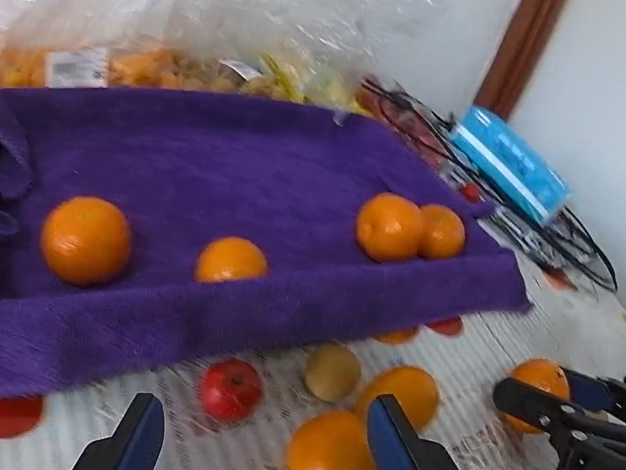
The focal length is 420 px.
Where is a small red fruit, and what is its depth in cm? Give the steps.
Position in the image: (229, 388)
Opposite edges: (201, 400), (260, 380)
Size in the image = √((260 − 201)² + (400 − 380)²) = 62 px
Physical size ≈ 2.4 cm
Depth = focal length × physical size / size in the image = 420 × 2.4 / 62 = 16.3 cm
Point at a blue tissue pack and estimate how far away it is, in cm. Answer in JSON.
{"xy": [481, 137], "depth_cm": 42.1}
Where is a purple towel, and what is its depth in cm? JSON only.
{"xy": [195, 168], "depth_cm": 27.5}
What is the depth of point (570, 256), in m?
0.35
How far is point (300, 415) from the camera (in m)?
0.17
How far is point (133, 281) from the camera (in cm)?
18.9
